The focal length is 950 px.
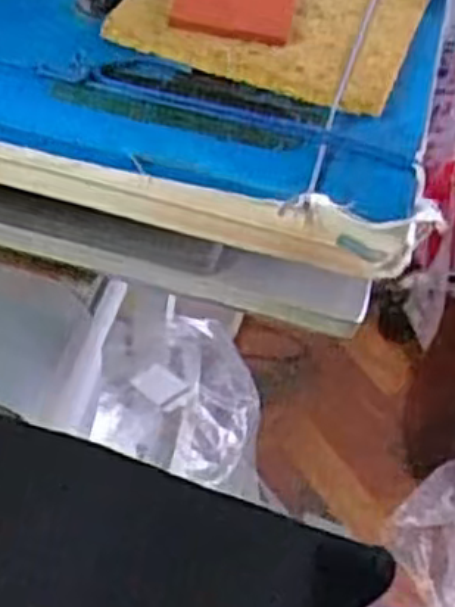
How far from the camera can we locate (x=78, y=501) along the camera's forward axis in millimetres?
572

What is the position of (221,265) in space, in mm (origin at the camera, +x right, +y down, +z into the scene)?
(-5, -27, 664)

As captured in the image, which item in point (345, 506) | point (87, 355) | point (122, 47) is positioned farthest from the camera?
point (345, 506)

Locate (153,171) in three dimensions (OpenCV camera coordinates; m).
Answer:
(-0.043, -0.077, 0.544)

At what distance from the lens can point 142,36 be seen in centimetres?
59.7

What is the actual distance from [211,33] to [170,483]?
28.4 cm

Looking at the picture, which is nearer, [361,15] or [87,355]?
[361,15]

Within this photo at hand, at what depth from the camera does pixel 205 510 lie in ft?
1.90

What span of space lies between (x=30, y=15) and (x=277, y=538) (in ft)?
1.19

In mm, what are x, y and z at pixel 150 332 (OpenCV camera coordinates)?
(-98, 35, 1210)

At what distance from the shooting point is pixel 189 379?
46.37 inches

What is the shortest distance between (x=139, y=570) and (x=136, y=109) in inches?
10.71

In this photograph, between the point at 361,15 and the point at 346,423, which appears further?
the point at 346,423

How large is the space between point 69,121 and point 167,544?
0.26 metres

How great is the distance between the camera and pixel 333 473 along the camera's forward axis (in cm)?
171.0

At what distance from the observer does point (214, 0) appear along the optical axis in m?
0.62

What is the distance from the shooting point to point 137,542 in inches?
22.59

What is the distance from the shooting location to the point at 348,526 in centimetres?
168.3

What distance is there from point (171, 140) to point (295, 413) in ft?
3.97

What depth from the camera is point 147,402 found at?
3.924ft

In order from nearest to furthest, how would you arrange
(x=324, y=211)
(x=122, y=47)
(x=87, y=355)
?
(x=324, y=211), (x=122, y=47), (x=87, y=355)

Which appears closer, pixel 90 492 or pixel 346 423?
pixel 90 492

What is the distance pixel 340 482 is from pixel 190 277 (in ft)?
3.61
